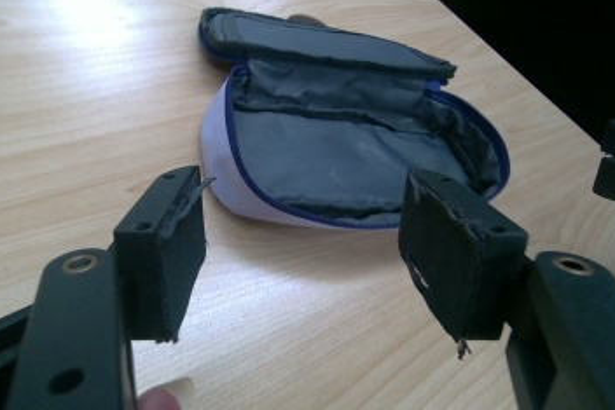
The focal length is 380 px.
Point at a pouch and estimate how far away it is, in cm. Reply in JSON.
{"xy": [332, 116], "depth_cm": 30.6}
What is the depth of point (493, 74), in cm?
44.4
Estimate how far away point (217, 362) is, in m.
0.191
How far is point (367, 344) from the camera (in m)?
0.218
